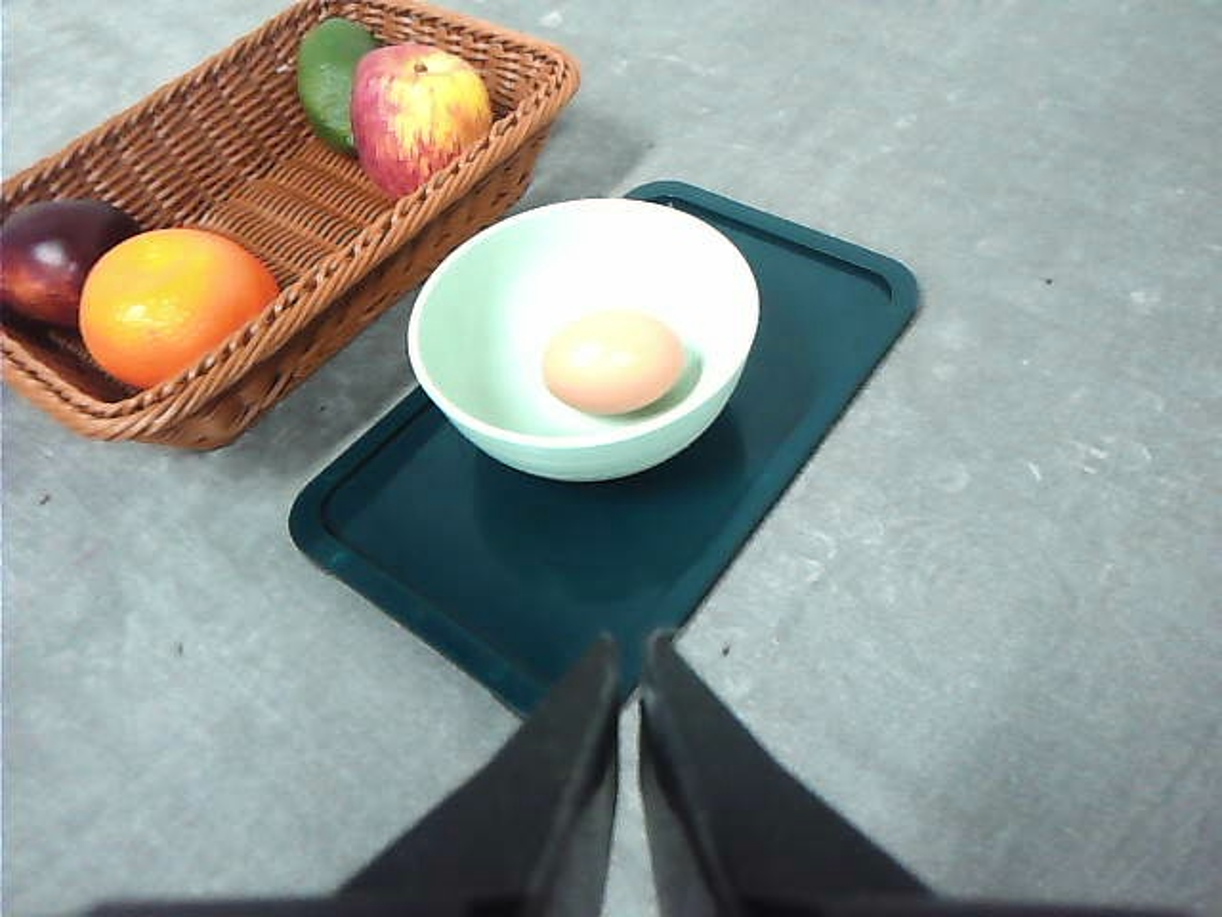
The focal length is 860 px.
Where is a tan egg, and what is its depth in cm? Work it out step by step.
Location: (613, 362)
Edge pixels: (545, 362), (684, 362)
Apparent size = 684 - 545 = 139 px
True size: about 5.7 cm
Depth = focal length * true size / apparent size = 860 * 5.7 / 139 = 35.3 cm
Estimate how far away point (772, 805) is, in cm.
7.9
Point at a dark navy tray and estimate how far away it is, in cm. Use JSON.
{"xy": [506, 568], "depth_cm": 33.3}
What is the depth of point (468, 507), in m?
0.353
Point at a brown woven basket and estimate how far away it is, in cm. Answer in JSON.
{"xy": [218, 153], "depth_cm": 47.4}
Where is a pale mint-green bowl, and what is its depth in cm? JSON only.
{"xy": [569, 258], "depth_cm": 36.5}
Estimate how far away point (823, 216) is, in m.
0.446
